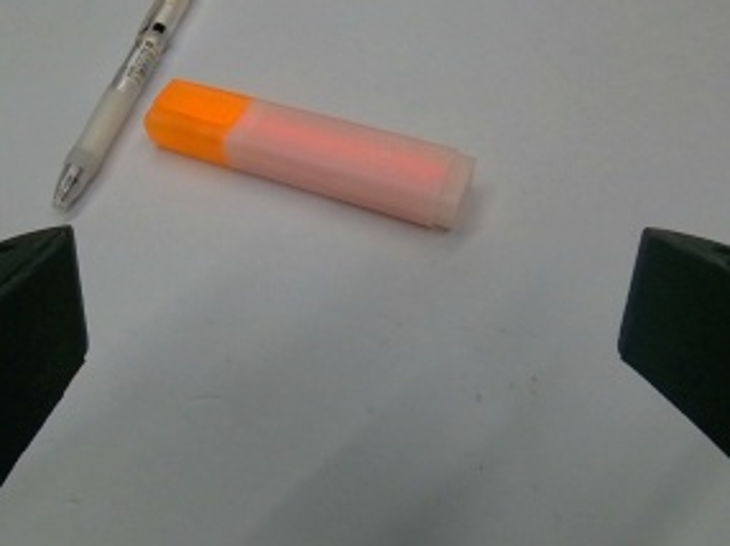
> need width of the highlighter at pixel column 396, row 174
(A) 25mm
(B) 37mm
A
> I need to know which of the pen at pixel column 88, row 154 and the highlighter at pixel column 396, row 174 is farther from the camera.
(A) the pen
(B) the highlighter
A
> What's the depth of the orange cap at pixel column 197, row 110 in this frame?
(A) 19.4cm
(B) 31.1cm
A
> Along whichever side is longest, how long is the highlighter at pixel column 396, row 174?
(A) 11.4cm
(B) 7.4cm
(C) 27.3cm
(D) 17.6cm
A
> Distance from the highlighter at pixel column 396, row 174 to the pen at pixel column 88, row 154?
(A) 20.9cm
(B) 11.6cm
B
